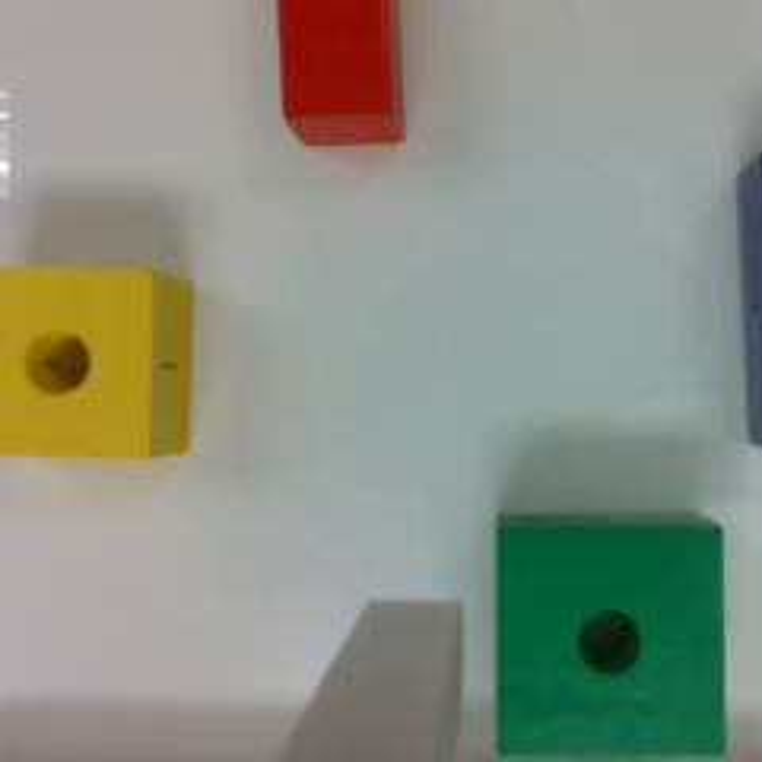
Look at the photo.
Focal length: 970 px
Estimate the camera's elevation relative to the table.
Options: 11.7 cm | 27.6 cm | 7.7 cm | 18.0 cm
27.6 cm
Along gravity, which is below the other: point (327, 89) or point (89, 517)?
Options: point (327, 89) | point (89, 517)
point (89, 517)
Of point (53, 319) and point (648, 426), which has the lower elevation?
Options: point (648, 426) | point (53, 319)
point (648, 426)
